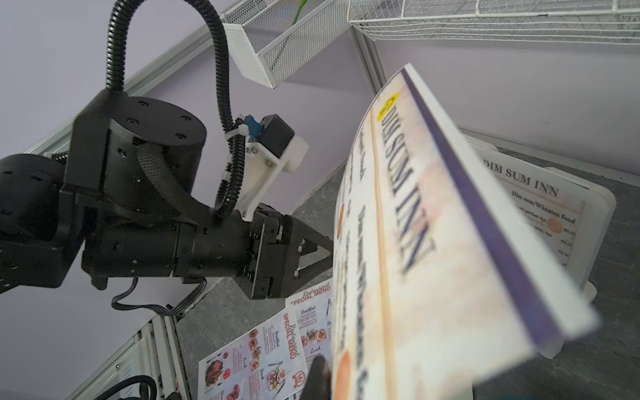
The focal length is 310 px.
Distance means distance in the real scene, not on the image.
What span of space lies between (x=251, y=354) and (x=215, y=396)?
0.083 metres

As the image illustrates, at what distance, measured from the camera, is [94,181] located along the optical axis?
0.579ft

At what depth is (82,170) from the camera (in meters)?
0.175

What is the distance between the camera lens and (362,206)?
94 mm

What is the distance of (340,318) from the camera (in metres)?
0.081

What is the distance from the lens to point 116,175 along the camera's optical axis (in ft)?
0.585

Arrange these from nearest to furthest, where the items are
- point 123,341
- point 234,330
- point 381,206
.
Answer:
point 381,206 → point 234,330 → point 123,341

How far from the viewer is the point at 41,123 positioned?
1.631 ft

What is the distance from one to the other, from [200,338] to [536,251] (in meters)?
0.684

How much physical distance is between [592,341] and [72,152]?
51.5 cm

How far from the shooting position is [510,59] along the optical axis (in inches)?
19.63

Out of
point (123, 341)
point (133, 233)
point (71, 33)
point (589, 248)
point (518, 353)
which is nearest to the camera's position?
point (518, 353)

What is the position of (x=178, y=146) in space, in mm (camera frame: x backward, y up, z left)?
(-187, 30, 84)

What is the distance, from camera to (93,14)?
48.4cm

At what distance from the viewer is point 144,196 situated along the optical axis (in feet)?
0.606

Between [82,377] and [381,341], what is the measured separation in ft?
2.853

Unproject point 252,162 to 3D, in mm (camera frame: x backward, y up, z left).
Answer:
(-276, 31, 59)

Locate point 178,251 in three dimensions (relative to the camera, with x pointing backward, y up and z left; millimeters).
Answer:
(-220, -34, 99)

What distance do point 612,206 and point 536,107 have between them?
0.334 m

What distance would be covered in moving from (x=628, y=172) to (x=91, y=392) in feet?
3.434

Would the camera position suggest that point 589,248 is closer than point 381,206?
No

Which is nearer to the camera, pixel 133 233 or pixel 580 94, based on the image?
pixel 133 233

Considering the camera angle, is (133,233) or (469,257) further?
(133,233)
